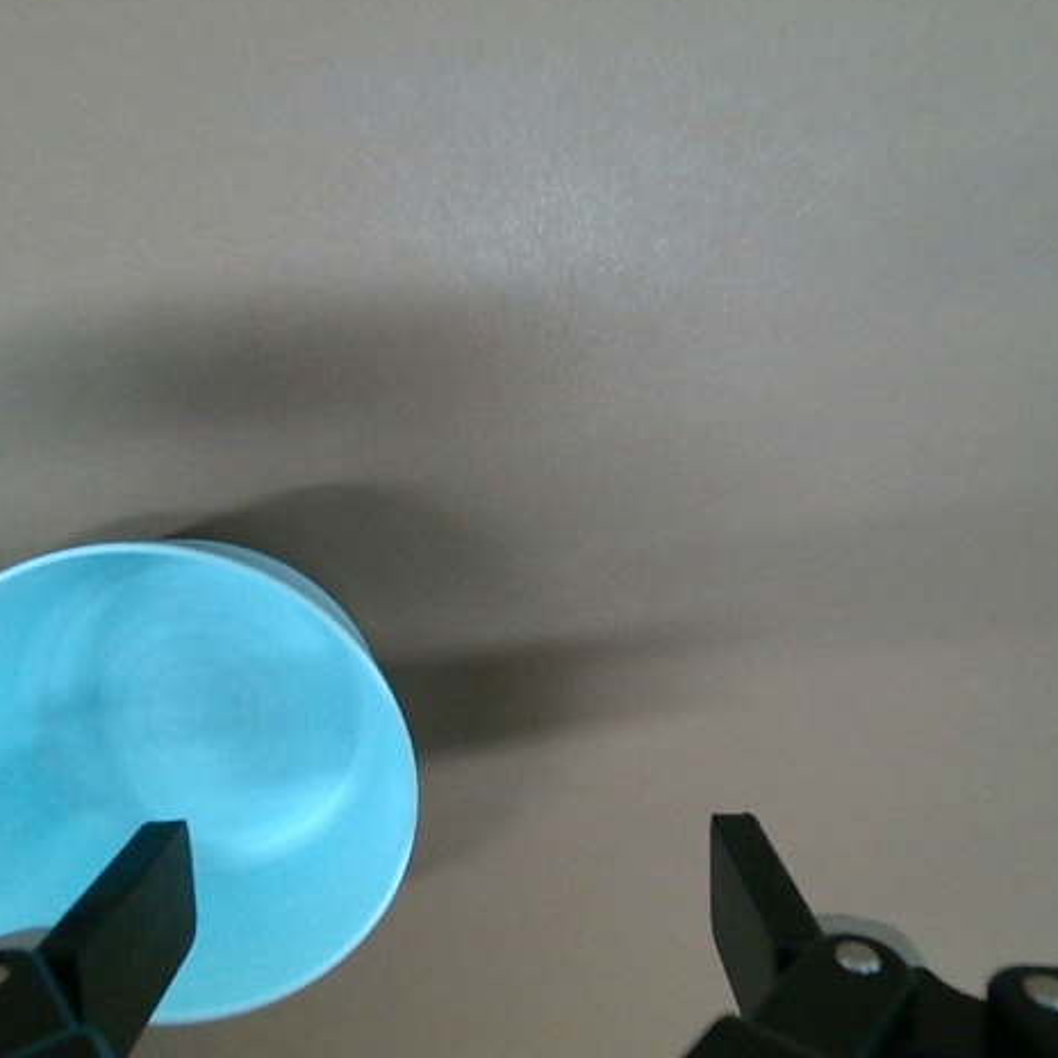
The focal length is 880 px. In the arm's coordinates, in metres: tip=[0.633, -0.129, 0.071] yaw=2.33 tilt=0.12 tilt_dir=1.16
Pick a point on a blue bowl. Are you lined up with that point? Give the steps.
Blue bowl: at (108, 688)
Going straight down, the gripper lands at: (454, 665)
Gap right in the image ~ -0.093 m
Gap up in the image ~ -0.002 m
Image right, in the arm's axes = (cos(yaw), sin(yaw)) = (cos(2.33), sin(2.33)) = (-0.688, 0.725)
Image up, in the arm's axes = (-sin(yaw), cos(yaw)) = (-0.725, -0.688)
Move = gap right * image right + gap up * image up = -0.093 * (-0.688, 0.725) + (-0.002) * (-0.725, -0.688) = (0.065, -0.066) m
New position = tip + move = (0.633, -0.129) + (0.065, -0.066) = (0.698, -0.195) m
Length of the move = sqrt(0.065**2 + (-0.066)**2) = 0.093 m
Lined up (within 0.02 m)? 0.093 >= 0.02, so no
